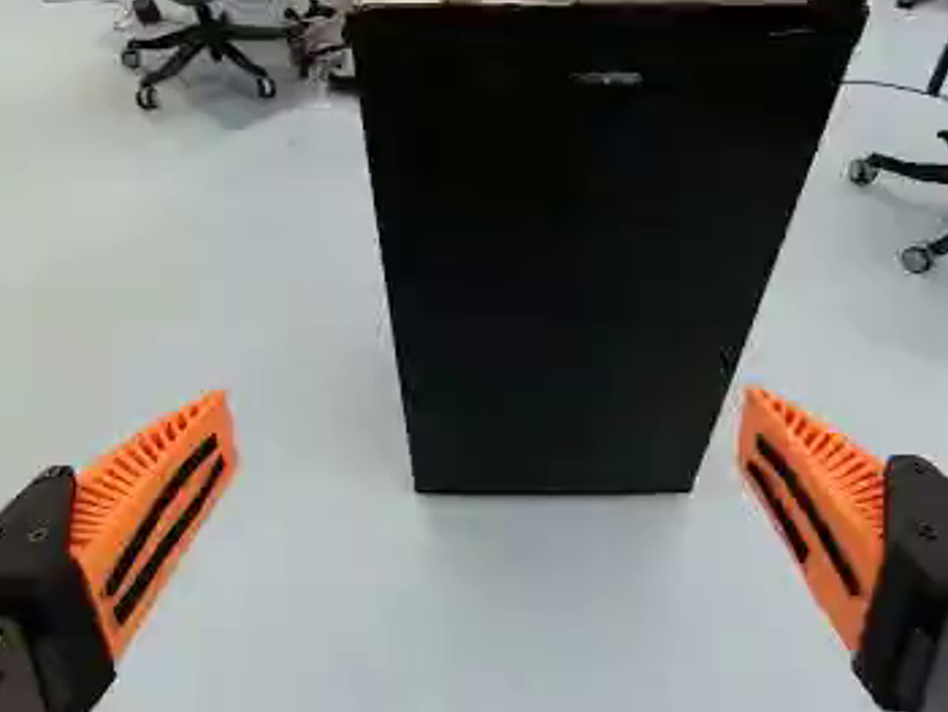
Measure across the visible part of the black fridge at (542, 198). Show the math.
Actual size: about 45.9 cm
Edges: (372, 198), (797, 198)
Size in the image = 797 - 372 = 425 px
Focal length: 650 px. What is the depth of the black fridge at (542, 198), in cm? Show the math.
Distance = focal length * actual size / size in the image = 650 * 45.9 / 425 = 70.2 cm
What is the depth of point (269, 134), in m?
2.061
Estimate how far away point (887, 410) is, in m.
1.191
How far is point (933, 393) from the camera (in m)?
1.220
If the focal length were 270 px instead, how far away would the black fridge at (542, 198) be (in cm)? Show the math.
Distance = focal length * actual size / size in the image = 270 * 45.9 / 425 = 29.2 cm
